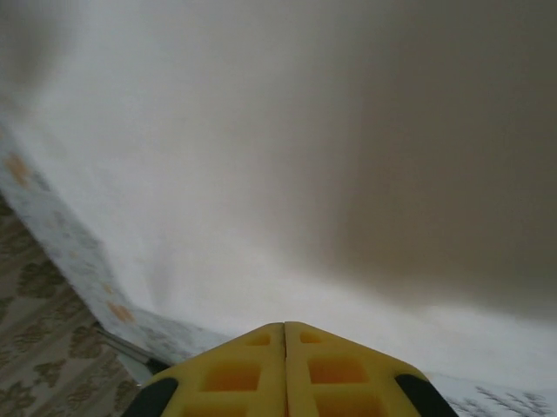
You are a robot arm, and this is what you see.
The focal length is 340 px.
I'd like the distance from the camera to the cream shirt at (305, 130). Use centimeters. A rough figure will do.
About 11 cm

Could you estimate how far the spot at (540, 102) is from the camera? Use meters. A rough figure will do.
About 0.07 m

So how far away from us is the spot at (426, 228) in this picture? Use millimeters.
About 106 mm

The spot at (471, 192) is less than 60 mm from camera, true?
No

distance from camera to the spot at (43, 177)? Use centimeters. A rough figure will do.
About 32 cm

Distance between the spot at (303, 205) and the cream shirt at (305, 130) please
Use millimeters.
About 32 mm

